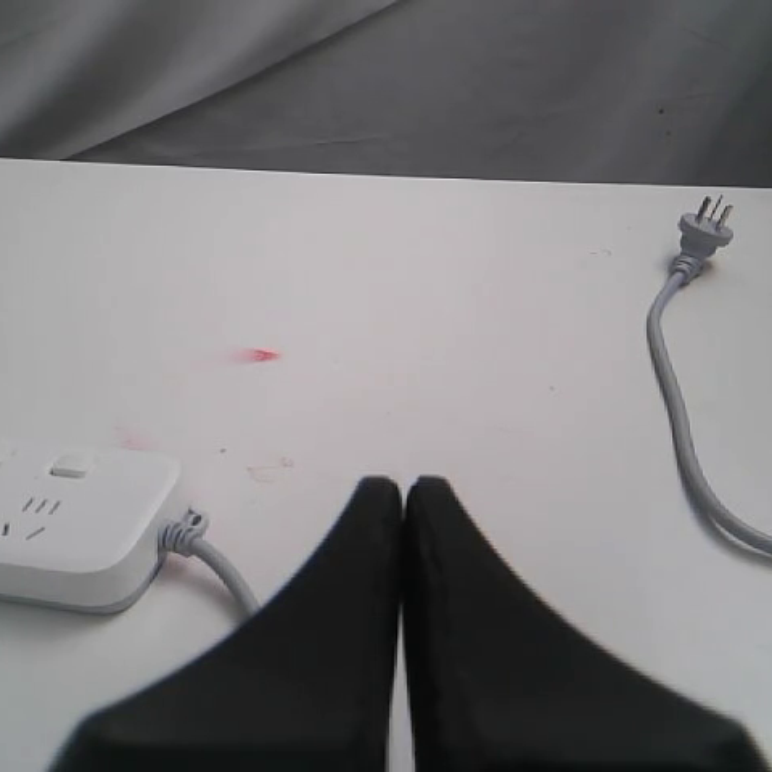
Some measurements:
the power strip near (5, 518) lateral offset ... 15.7cm to the left.
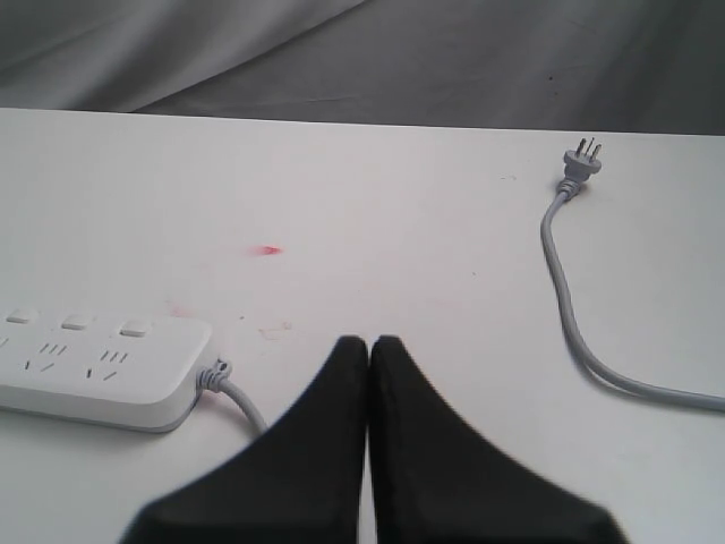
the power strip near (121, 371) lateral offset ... 13.6cm to the left.
